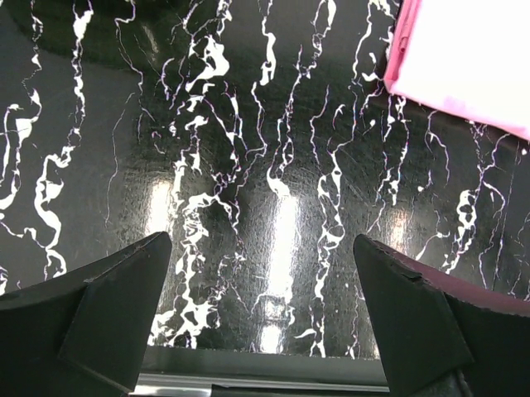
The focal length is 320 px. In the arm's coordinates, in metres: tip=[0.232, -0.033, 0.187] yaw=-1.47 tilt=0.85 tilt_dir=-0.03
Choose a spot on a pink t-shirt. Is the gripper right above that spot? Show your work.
Pink t-shirt: at (464, 58)
Where the gripper would land: (238, 216)
Gap right in the picture ≈ 0.218 m
Gap up in the picture ≈ 0.161 m
Picture right, in the arm's axes = (cos(yaw), sin(yaw)) = (cos(-1.47), sin(-1.47)) = (0.101, -0.995)
Picture up, in the arm's axes = (-sin(yaw), cos(yaw)) = (0.995, 0.101)
Move = gap right * picture right + gap up * picture up = 0.218 * (0.101, -0.995) + 0.161 * (0.995, 0.101) = (0.182, -0.201) m
New position = tip + move = (0.232, -0.033) + (0.182, -0.201) = (0.414, -0.234) m
Length of the move = sqrt(0.182^2 + (-0.201)^2) = 0.271 m
Lined up (within 0.02 m)? 0.271 >= 0.02, so no
